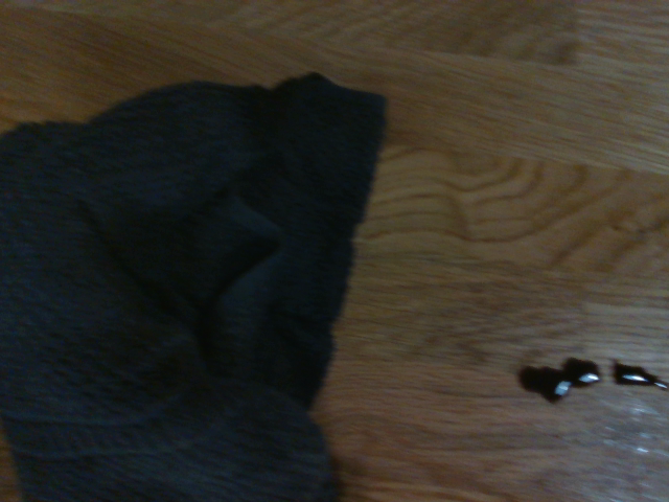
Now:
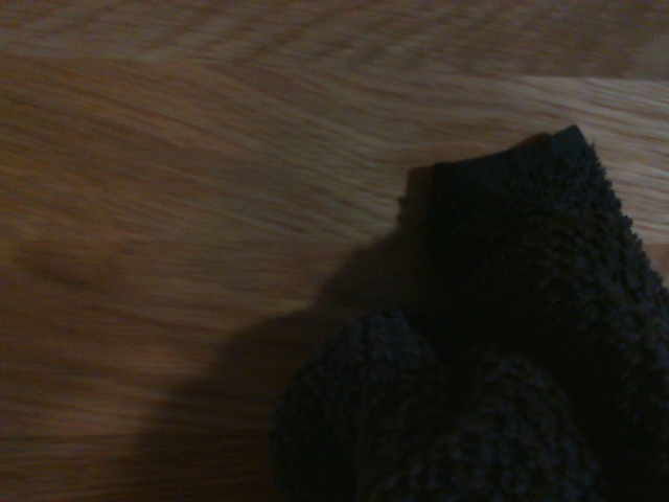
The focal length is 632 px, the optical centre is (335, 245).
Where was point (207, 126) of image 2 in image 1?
[254, 54]
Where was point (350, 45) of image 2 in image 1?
[339, 19]
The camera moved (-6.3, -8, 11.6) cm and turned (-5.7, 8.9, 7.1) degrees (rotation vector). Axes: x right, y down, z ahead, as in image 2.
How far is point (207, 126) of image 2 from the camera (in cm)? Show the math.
Match in image 1: (254, 54)
Lens distortion: small
Without the rotation = (254, 54) rotated by (5.7, -8.9, -7.1) degrees = (117, -7)
Disparity in y = -7 - 126 = -133 px
Pixels from centre = -7 - 245 = -252 px
Depth = (focal length * move down - pixels from centre * move ahead) / disparity = (632 * (-8) - (-252) * 11.6) / (-133) = (-5056 - (-2923.2)) / (-133) = -2132.8 / (-133) = 16.0 cm
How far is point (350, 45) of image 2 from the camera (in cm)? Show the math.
Match in image 1: (339, 19)
Lens distortion: small
Without the rotation = (339, 19) rotated by (5.7, -8.9, -7.1) degrees = (204, -51)
Disparity in x = 204 - 350 = -146 px
Pixels from centre = 204 - 335 = -131 px
Depth = (focal length * move right - pixels from centre * move ahead) / disparity = (632 * (-6.3) - (-131) * 11.6) / (-146) = (-3981.6 - (-1519.6)) / (-146) = -2462 / (-146) = 16.9 cm
